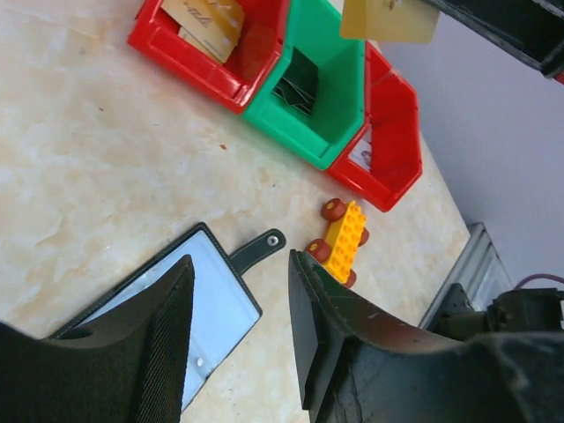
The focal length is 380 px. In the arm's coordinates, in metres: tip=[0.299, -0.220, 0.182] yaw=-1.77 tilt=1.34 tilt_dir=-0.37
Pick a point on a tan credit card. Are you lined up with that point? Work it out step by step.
Tan credit card: pixel (397, 21)
Going straight down, the gripper lands at: (110, 313)
Offset right in the image ~ 0.077 m
Offset up in the image ~ 0.145 m
Image right, in the arm's axes = (cos(yaw), sin(yaw)) = (cos(-1.77), sin(-1.77)) = (-0.198, -0.980)
Image up, in the arm's axes = (-sin(yaw), cos(yaw)) = (0.980, -0.198)
Move = offset right * image right + offset up * image up = 0.077 * (-0.198, -0.980) + 0.145 * (0.980, -0.198) = (0.127, -0.104) m
Goal = tip + move = (0.299, -0.220) + (0.127, -0.104) = (0.426, -0.324) m
Distance to move = sqrt(0.127**2 + (-0.104)**2) = 0.164 m
Lined up (within 0.02 m)? 0.164 >= 0.02, so no
